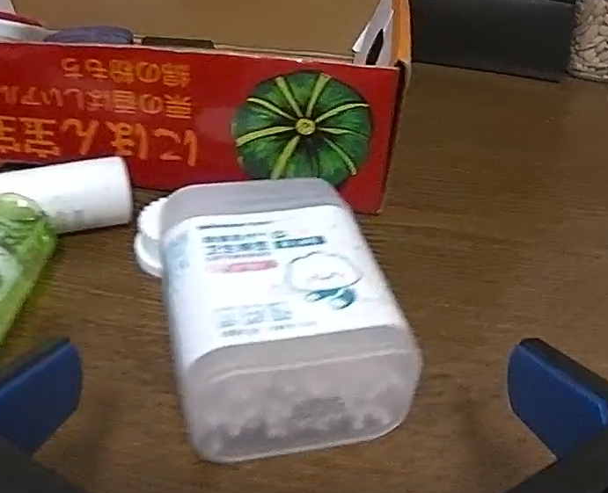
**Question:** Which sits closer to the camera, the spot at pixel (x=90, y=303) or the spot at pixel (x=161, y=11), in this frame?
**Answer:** the spot at pixel (x=90, y=303)

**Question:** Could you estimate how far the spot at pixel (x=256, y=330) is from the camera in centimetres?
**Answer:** 16.2 cm

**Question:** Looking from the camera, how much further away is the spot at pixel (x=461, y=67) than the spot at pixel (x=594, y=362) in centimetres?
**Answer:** 26.3 cm

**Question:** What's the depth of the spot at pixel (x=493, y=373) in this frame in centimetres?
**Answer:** 21.2 cm

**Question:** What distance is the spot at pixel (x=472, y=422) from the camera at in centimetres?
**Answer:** 19.3 cm

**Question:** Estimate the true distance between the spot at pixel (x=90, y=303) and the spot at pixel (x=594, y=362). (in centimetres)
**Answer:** 18.2 cm

